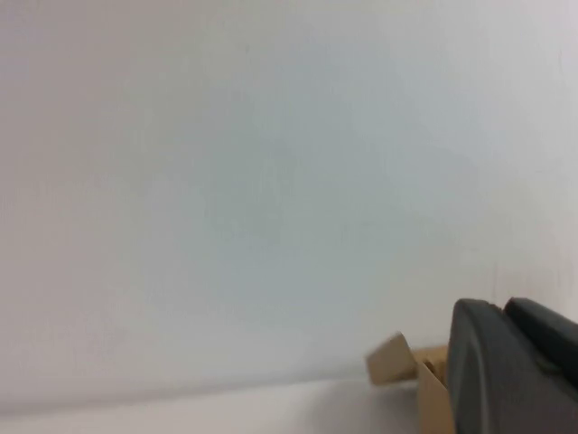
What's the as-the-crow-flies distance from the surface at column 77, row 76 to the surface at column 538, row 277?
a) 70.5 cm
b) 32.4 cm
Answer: a
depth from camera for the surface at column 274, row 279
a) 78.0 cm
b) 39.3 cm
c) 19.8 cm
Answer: a
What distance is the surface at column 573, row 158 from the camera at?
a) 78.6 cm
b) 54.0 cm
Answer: a
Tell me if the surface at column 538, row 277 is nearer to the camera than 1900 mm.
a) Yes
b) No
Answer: a
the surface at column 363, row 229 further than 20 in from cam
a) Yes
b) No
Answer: a
